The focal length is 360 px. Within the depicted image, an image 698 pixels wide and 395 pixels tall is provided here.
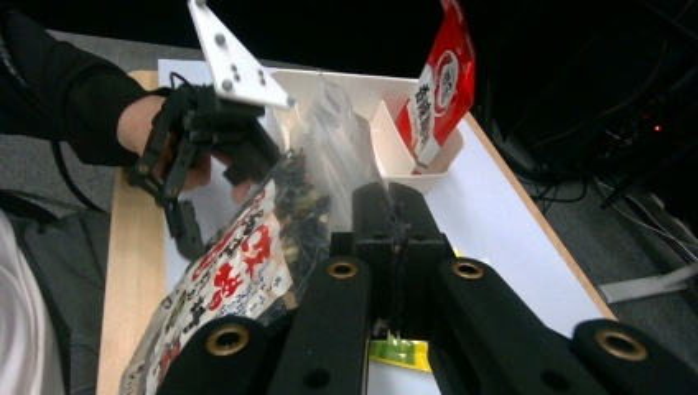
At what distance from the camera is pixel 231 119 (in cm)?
27.2

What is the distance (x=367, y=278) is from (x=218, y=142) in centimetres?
23.7

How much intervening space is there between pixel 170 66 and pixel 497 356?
576mm

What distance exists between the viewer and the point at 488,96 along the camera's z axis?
159.7cm

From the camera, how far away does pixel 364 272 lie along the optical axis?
0.233ft

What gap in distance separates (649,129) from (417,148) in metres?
1.846

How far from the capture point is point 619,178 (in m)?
1.850

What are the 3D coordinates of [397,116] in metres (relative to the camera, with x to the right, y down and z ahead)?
(0.073, -0.120, 0.532)

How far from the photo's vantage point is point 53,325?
318 millimetres

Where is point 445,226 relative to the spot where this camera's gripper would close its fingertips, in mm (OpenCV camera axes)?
(119, 32, 361)

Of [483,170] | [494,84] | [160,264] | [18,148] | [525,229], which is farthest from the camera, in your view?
[494,84]

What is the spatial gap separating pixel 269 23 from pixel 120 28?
1.750 ft

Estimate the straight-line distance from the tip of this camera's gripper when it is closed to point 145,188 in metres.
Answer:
0.194

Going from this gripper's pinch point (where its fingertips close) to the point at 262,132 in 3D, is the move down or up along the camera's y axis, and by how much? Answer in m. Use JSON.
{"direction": "up", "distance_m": 0.061}

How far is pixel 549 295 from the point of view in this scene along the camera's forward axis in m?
0.449

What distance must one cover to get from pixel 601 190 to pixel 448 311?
2.138m

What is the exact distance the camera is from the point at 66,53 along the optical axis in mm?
326

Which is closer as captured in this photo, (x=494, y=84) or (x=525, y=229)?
(x=525, y=229)

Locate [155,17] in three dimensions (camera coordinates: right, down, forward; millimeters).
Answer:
(-698, -652, 1287)

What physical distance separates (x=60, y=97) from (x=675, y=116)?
219.0 centimetres

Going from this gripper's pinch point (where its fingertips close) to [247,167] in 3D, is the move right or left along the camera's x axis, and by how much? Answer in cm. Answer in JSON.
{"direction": "left", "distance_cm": 9.0}

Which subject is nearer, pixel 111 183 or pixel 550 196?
pixel 111 183

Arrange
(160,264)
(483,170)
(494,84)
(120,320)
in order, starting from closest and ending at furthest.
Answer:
(120,320), (160,264), (483,170), (494,84)

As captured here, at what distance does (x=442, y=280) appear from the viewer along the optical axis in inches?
2.76

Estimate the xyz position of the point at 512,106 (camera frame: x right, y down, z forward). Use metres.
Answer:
(0.768, -0.424, 1.665)

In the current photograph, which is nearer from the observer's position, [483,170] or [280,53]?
[483,170]

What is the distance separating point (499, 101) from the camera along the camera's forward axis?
169.1 cm
